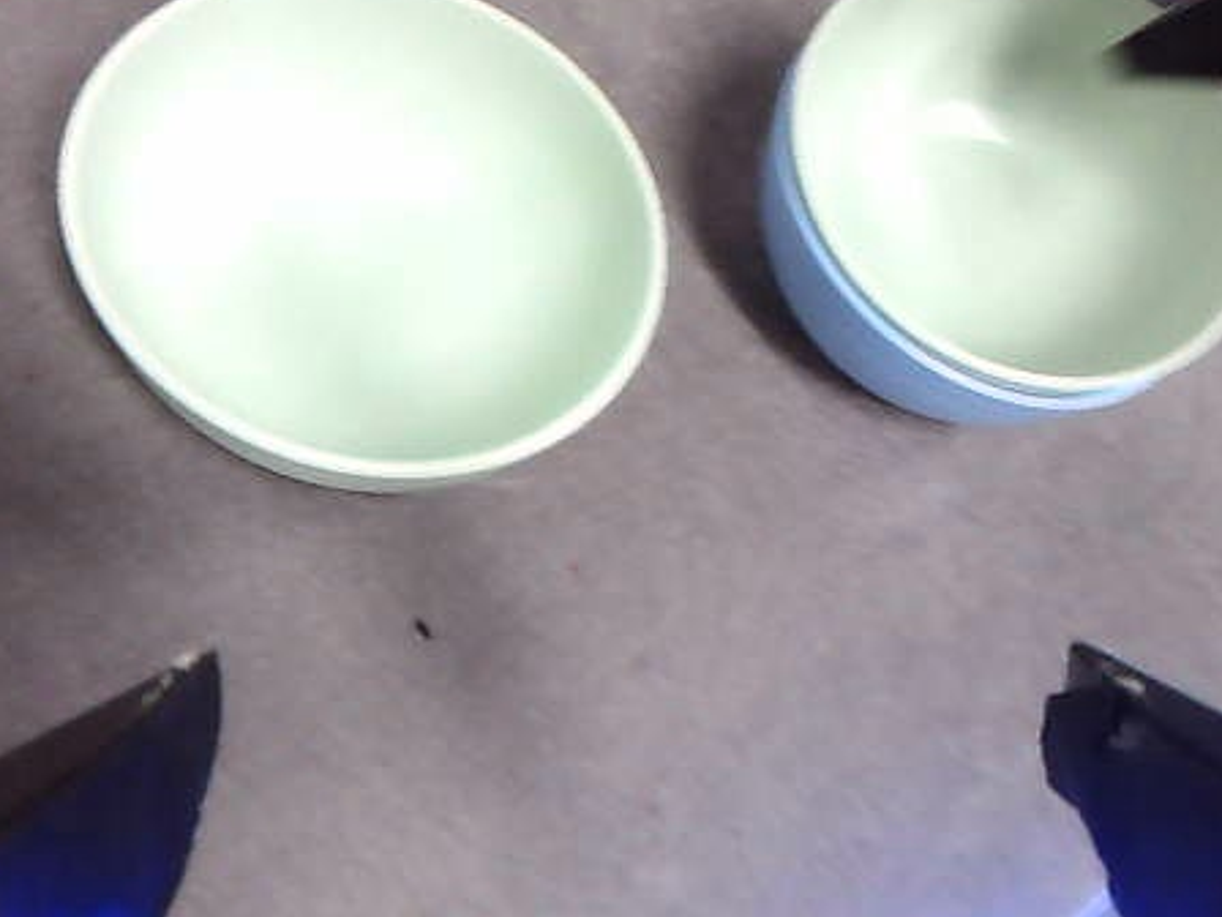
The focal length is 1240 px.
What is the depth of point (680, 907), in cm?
30.4
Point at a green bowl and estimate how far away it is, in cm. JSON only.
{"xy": [364, 227], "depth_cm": 34.1}
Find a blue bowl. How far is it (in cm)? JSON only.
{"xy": [860, 342], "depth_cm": 34.5}
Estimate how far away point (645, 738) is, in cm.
31.8
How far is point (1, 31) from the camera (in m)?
0.340
